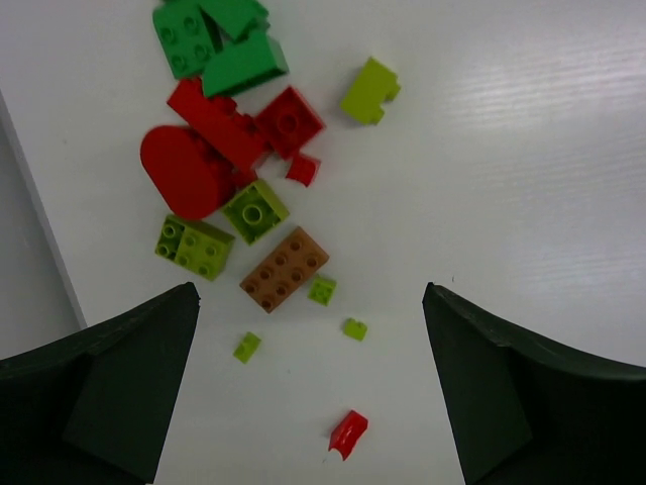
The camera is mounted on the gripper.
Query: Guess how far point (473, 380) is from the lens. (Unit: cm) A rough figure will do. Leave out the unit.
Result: 10
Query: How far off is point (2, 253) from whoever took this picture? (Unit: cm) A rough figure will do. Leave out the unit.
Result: 34
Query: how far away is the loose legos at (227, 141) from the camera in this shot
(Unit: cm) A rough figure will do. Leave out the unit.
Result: 24
